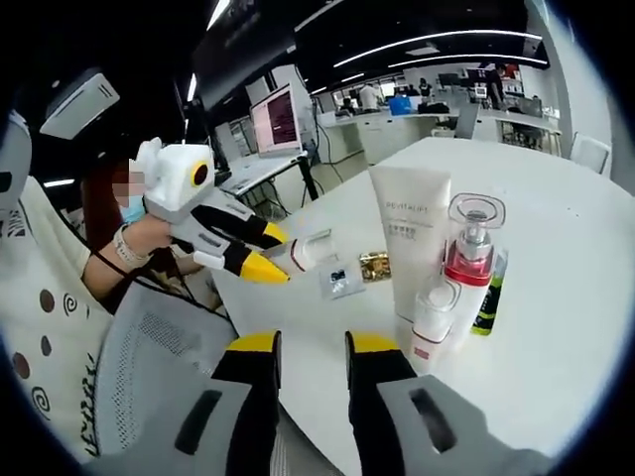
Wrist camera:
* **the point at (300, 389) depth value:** 19.3cm
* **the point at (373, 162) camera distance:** 280.5cm
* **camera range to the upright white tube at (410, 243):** 14.2cm
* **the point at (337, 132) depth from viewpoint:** 325.3cm
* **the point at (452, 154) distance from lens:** 62.0cm
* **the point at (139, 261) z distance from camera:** 21.3cm
